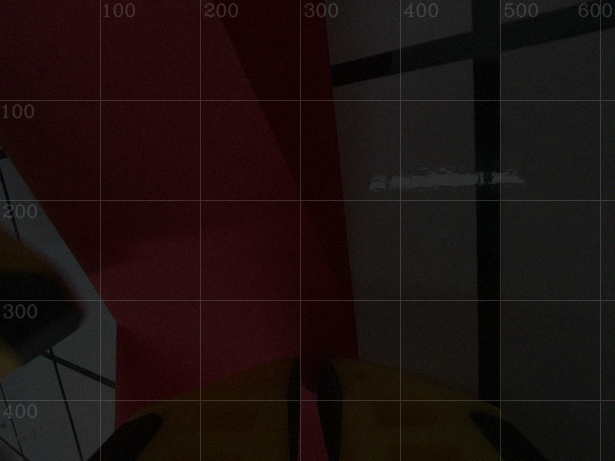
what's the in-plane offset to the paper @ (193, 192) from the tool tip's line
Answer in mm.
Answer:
31 millimeters to the left, then 38 millimeters up
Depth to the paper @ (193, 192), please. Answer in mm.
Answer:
98 millimeters
